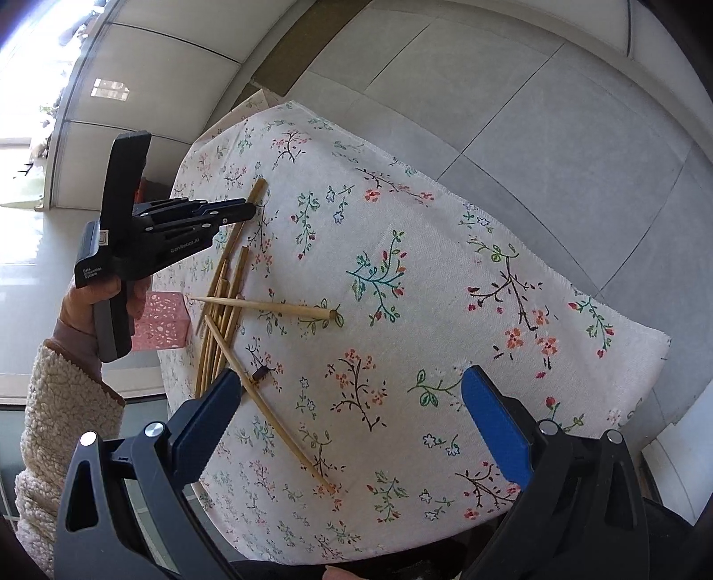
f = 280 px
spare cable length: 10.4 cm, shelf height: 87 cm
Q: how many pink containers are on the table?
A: There is one pink container.
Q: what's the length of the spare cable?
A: 10.4 cm
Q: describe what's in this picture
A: A wrist or gripper camera looks down at a table with a floral cloth, several thin wooden sticks and a pink container, while a person in a fleecy sleeve holds a black handheld gripper over it.
Q: What's the depth of the spot at pixel 442,437 in this frame, in inches?
A: 5.5
